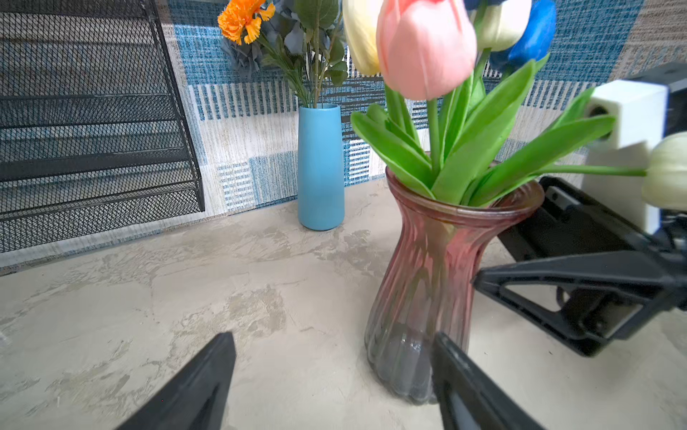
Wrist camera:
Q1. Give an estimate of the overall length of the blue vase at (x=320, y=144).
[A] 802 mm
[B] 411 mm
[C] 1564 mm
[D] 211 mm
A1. D

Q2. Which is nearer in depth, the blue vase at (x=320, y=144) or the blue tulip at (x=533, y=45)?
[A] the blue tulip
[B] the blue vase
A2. A

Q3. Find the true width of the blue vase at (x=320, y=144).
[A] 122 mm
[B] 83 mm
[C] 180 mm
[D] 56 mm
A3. B

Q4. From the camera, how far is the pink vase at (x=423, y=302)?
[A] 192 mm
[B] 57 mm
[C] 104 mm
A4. A

